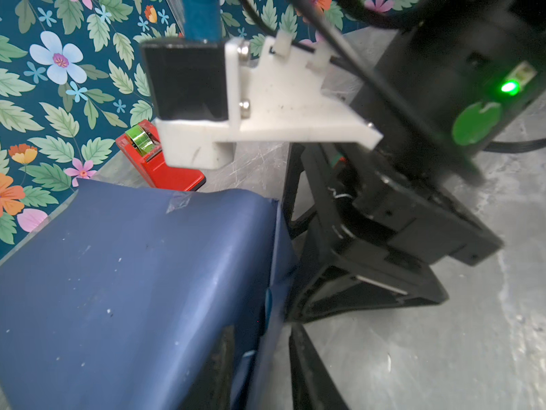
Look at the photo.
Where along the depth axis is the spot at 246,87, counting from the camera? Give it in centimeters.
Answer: 9.2
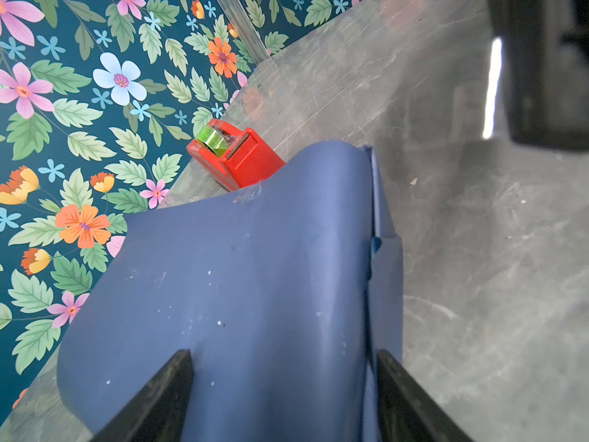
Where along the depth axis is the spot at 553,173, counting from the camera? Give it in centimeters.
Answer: 14.1
